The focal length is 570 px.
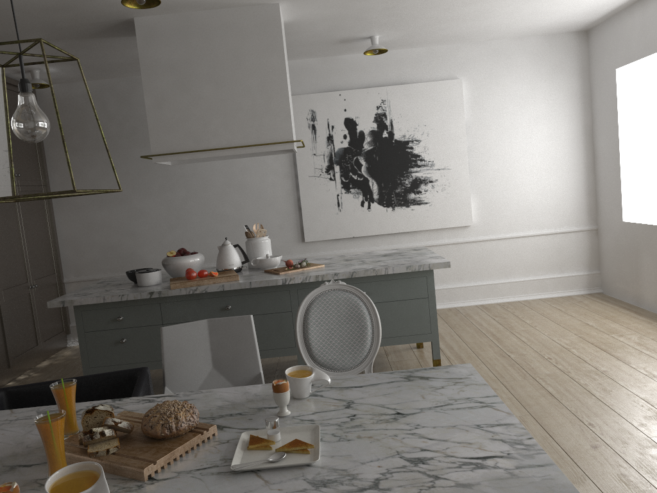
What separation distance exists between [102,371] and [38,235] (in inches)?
81.2

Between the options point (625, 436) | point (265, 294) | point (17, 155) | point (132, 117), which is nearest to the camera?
point (625, 436)

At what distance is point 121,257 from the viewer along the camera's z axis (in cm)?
525

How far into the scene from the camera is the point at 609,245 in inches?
200

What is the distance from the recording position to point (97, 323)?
11.2 ft

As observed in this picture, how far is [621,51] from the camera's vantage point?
4.57m

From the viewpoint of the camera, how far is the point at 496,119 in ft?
16.9

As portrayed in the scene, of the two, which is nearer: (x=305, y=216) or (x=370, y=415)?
(x=370, y=415)

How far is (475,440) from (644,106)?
15.5ft

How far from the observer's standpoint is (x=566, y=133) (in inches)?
204

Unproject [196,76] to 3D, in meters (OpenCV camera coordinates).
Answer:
(-0.82, -1.06, 3.54)

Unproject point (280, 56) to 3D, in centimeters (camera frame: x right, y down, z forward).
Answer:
(-30, -118, 354)

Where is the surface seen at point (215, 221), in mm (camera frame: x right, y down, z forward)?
(-1040, -233, 5224)

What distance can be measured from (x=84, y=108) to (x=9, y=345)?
7.07 feet

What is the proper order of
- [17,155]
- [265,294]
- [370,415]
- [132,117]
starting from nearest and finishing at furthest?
[370,415], [265,294], [17,155], [132,117]

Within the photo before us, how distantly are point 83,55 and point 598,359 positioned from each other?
163 inches

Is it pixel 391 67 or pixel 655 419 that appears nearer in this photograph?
pixel 655 419

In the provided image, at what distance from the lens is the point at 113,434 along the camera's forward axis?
146cm

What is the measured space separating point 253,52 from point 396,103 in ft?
6.22

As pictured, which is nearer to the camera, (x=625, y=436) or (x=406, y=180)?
(x=625, y=436)

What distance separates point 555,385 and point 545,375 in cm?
16

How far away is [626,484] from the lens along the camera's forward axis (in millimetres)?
2145

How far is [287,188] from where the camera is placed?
520 cm
